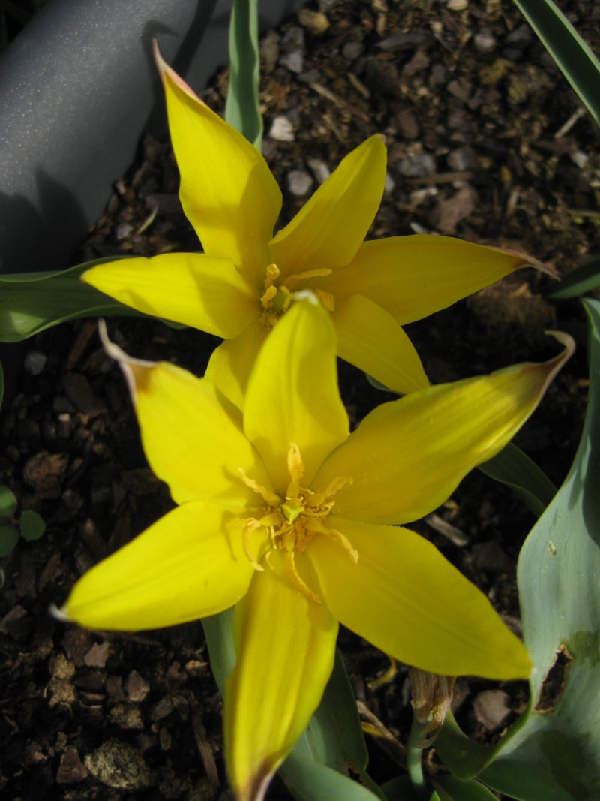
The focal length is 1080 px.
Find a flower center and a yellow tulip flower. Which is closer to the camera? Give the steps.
Flower center: at (295, 519), depth ≈ 24.7 cm
Yellow tulip flower: at (291, 255), depth ≈ 27.2 cm
Compare the depths: 24.7 < 27.2
Answer: flower center
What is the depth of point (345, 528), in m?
0.25
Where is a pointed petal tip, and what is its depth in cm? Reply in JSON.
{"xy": [122, 358], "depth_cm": 20.5}
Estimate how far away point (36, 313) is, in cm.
27.9
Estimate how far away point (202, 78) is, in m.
0.38
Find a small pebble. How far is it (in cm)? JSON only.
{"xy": [118, 766], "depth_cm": 28.7}
